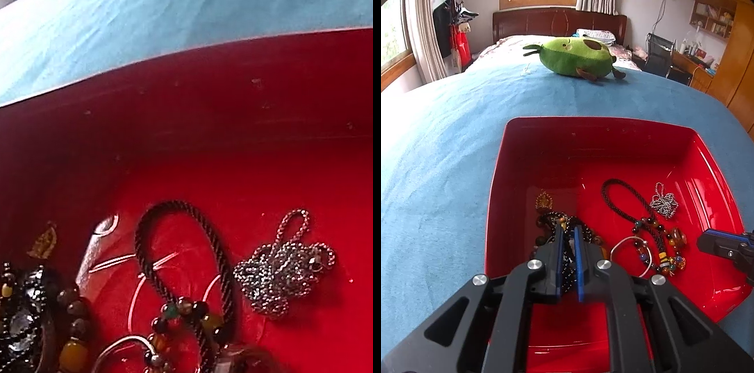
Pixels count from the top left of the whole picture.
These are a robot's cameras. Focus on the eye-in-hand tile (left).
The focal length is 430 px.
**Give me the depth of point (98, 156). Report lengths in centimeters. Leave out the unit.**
27.0

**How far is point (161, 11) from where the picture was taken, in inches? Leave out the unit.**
14.9

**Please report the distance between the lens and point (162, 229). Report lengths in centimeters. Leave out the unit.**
22.8

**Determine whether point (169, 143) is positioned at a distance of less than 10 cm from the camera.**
no

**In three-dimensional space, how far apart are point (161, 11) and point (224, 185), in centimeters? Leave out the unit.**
22.8

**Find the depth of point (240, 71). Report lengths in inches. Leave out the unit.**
7.7

